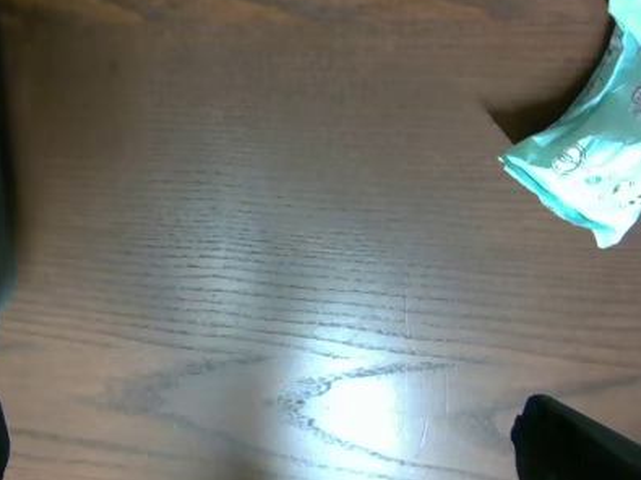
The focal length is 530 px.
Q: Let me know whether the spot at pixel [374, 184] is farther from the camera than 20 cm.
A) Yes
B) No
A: A
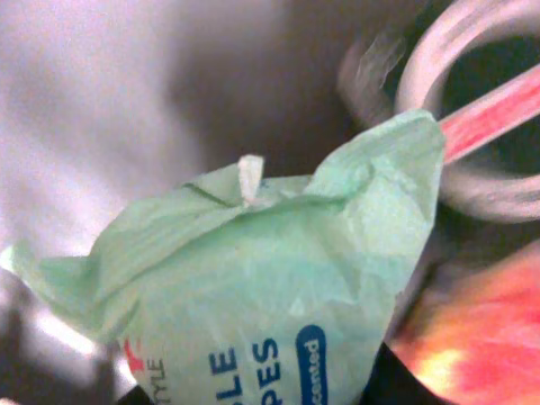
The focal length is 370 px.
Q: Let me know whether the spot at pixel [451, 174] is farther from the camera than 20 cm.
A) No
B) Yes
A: A
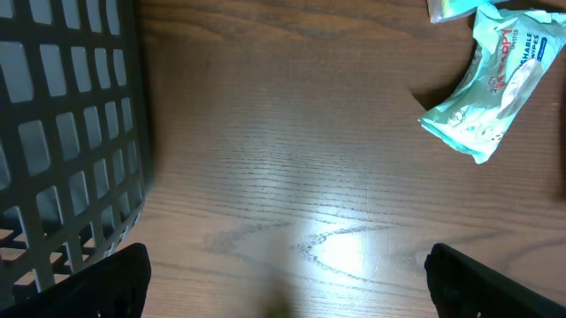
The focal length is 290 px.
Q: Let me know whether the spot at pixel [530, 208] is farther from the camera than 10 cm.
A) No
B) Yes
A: B
